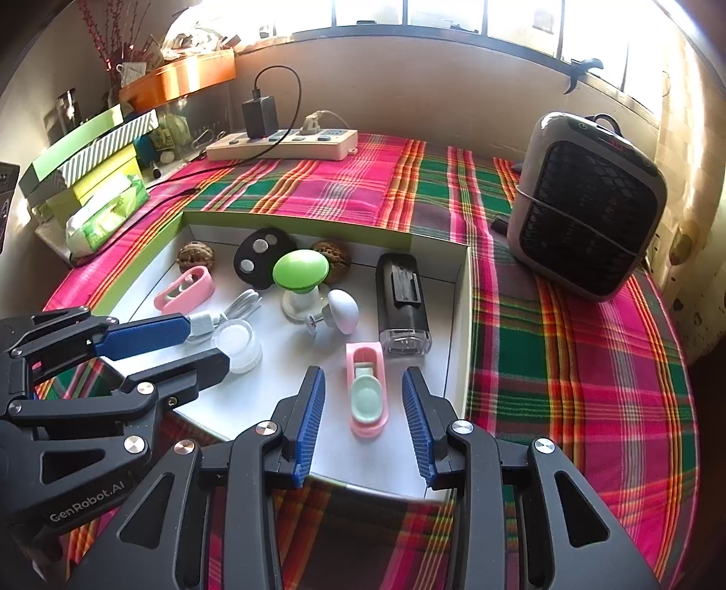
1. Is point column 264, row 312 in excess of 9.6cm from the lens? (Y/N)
Y.
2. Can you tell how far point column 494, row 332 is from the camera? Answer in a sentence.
The camera is separated from point column 494, row 332 by 16.6cm.
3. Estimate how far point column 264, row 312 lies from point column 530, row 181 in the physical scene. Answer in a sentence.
The real-world distance between point column 530, row 181 and point column 264, row 312 is approximately 20.7cm.
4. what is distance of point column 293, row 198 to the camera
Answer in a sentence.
From where the picture was taken, point column 293, row 198 is about 27.1cm away.
